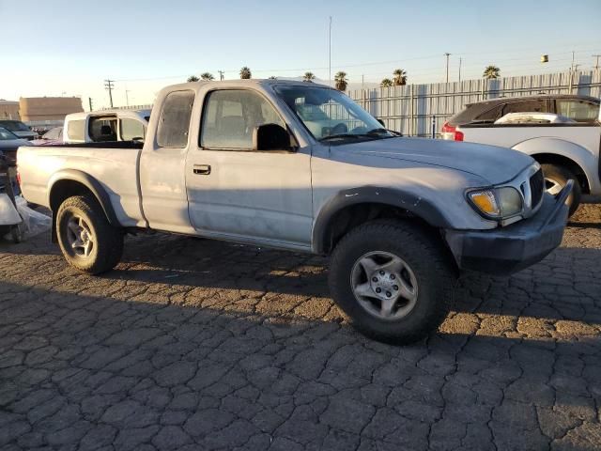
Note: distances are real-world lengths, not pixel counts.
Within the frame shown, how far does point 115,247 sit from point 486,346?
3.74 metres

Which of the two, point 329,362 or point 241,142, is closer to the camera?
point 329,362

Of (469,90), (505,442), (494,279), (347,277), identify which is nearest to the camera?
(505,442)

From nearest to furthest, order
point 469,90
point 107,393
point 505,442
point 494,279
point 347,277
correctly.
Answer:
point 505,442 → point 107,393 → point 347,277 → point 494,279 → point 469,90

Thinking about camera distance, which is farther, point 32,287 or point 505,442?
point 32,287

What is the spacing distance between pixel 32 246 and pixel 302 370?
5.15m

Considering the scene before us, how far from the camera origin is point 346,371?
10.6 ft

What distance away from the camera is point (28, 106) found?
75438 millimetres

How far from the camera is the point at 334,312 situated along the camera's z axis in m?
4.20

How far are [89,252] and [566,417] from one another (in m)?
4.63

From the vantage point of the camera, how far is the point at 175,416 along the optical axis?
9.23 feet

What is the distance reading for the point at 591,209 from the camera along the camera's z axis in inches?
307

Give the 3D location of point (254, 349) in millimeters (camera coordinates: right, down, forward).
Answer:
(-337, 902, 3578)

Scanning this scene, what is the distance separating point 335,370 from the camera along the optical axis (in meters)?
3.26

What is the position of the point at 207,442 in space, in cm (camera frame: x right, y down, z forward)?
(-49, 113, 259)

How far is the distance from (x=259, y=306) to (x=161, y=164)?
5.18 ft

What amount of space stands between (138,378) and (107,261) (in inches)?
90.5

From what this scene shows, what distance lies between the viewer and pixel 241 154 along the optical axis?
407 centimetres

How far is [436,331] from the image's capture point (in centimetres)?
373

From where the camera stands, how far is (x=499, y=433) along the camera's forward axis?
2576mm

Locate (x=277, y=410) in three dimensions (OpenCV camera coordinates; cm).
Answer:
(-13, 106, 284)

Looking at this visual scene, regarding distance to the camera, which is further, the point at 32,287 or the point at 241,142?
the point at 32,287

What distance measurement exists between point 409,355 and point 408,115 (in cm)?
1823
